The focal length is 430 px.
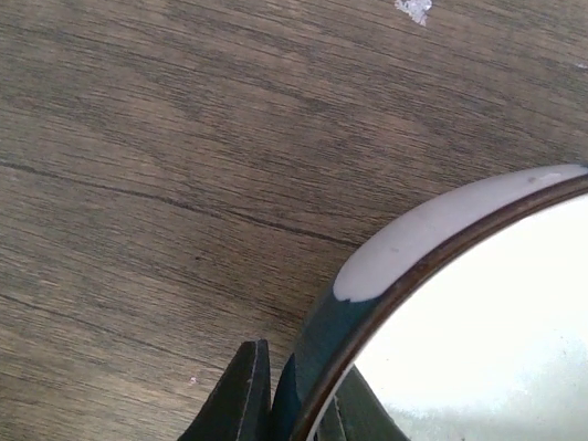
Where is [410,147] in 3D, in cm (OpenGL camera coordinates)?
(3.2, 2.0, -11.8)

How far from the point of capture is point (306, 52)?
0.114 meters

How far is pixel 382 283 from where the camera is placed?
0.075 meters

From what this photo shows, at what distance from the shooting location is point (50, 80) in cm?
10.9

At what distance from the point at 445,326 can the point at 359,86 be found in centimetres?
6.7

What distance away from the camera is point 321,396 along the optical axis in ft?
0.226

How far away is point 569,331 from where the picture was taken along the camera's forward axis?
4.41 inches

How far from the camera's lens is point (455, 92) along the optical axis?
11.8 centimetres

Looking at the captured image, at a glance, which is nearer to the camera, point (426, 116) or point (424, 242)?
point (424, 242)

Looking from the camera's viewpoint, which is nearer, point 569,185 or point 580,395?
point 569,185

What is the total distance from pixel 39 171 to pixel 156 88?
0.122 feet

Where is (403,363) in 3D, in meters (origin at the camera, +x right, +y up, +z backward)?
(0.029, -0.037, -0.114)

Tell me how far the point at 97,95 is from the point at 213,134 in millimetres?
31

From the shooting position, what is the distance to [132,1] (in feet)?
0.357

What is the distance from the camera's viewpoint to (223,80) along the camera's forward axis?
112 millimetres

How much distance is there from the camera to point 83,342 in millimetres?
114

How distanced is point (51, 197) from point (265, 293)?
2.42 inches

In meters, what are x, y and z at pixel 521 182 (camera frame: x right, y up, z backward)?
(0.040, 0.007, -0.075)

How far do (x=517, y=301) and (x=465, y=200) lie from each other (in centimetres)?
4.8

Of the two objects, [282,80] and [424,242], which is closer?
[424,242]

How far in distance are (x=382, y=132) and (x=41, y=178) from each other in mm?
91
